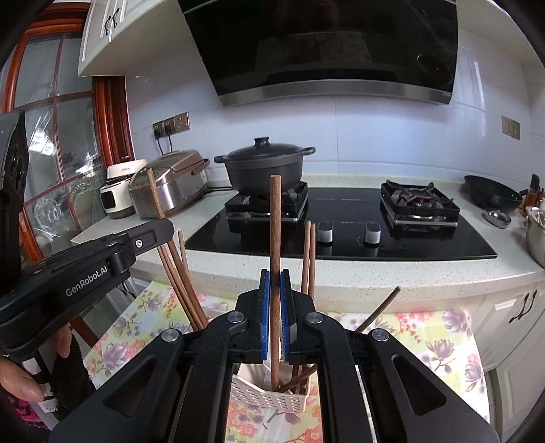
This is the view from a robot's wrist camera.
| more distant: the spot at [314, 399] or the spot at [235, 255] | The spot at [235, 255] |
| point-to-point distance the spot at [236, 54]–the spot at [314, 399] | 90 centimeters |
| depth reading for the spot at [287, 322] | 8 centimeters |
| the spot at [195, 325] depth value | 22 centimeters |
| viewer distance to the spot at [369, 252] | 39 centimeters |
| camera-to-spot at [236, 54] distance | 53 centimeters |
